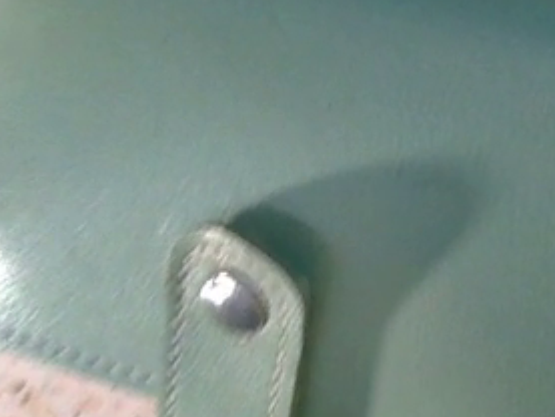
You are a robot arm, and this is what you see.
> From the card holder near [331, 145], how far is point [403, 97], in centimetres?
1.2 cm
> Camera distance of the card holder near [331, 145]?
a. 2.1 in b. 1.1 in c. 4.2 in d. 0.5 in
c
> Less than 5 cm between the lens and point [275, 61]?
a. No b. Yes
a
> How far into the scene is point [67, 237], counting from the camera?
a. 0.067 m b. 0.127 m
b
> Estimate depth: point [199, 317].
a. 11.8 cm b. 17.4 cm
a
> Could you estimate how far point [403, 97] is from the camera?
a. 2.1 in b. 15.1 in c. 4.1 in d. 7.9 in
c
